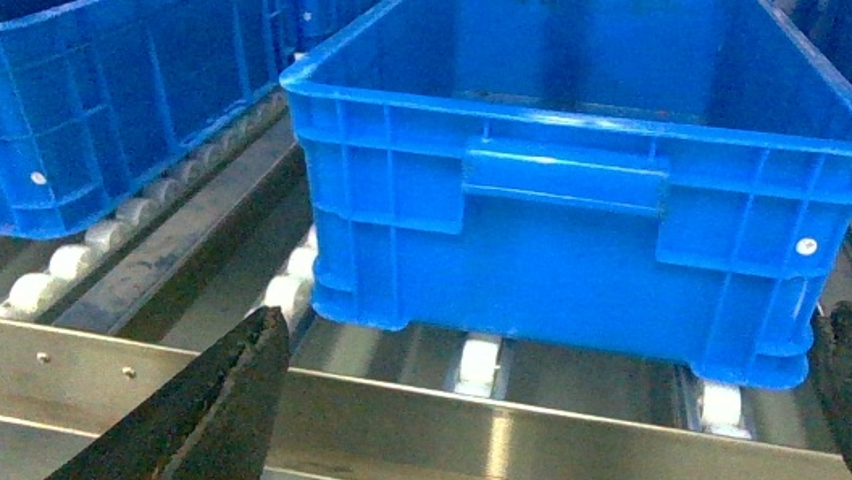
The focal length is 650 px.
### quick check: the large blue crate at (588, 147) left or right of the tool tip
Right, that's it.

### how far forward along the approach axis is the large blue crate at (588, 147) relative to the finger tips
Roughly 21.6 centimetres ahead of the tips.

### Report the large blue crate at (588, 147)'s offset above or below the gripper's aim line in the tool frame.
It's 8.2 centimetres down in the gripper's frame.

